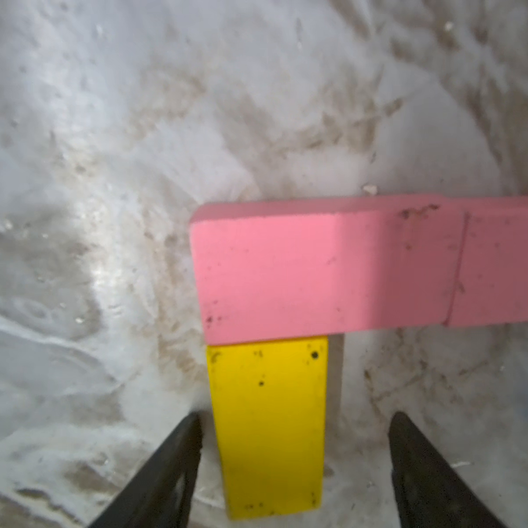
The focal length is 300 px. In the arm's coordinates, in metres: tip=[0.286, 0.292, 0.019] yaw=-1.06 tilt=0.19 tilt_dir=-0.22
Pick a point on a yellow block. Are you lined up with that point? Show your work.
Yellow block: at (268, 426)
Spot straight below the gripper: (297, 430)
Error right in the picture ≈ -0.010 m
Error up in the picture ≈ 0.013 m
Picture right, in the arm's axes = (cos(yaw), sin(yaw)) = (cos(-1.06), sin(-1.06)) = (0.489, -0.872)
Picture up, in the arm's axes = (-sin(yaw), cos(yaw)) = (0.872, 0.489)
Move = error right × picture right + error up × picture up = -0.010 × (0.489, -0.872) + 0.013 × (0.872, 0.489) = (0.006, 0.015) m
Goal = tip + move = (0.286, 0.292) + (0.006, 0.015) = (0.292, 0.307) m
Distance to move = √(0.006² + 0.015²) = 0.016 m
Lined up (within 0.02 m)? 0.016 < 0.02, so yes
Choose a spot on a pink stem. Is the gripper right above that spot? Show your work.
Pink stem: at (428, 265)
Spot straight below the gripper: (297, 430)
Error right in the picture ≈ 0.029 m
Error up in the picture ≈ 0.055 m
Picture right, in the arm's axes = (cos(yaw), sin(yaw)) = (cos(-1.06), sin(-1.06)) = (0.489, -0.872)
Picture up, in the arm's axes = (-sin(yaw), cos(yaw)) = (0.872, 0.489)
Move = error right × picture right + error up × picture up = 0.029 × (0.489, -0.872) + 0.055 × (0.872, 0.489) = (0.062, 0.002) m
Goal = tip + move = (0.286, 0.292) + (0.062, 0.002) = (0.348, 0.294) m
Distance to move = √(0.062² + 0.002²) = 0.062 m
Lined up (within 0.02 m)? 0.062 ≥ 0.02, so no
